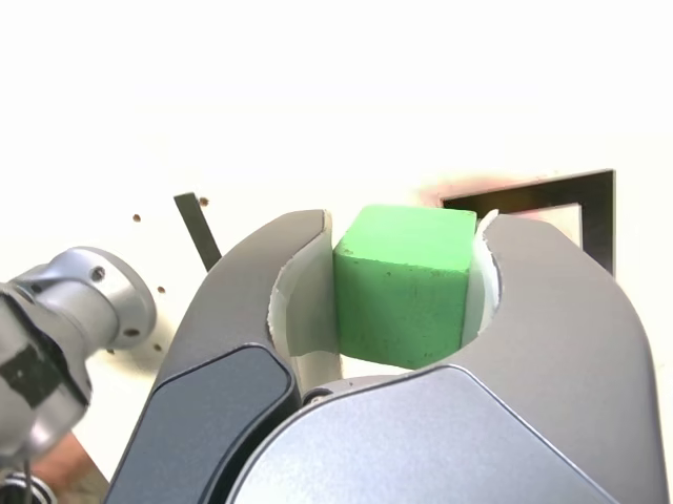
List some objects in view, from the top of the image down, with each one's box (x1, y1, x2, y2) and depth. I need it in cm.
1. black strip: [443, 170, 615, 275]; 24.1 cm
2. black strip: [174, 193, 222, 271]; 30.8 cm
3. black strip: [0, 294, 88, 407]; 29.0 cm

